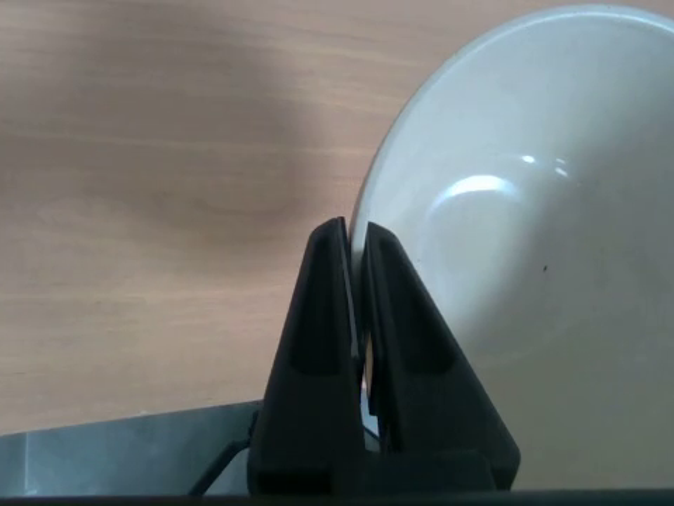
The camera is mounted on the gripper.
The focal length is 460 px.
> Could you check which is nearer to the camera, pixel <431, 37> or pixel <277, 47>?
pixel <277, 47>
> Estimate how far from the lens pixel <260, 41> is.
0.278 metres
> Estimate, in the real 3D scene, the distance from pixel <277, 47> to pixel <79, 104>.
0.121 metres
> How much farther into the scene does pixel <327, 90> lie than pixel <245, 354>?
0.051 metres
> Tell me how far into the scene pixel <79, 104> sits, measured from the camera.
0.230 metres
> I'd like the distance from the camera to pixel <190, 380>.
0.226 metres
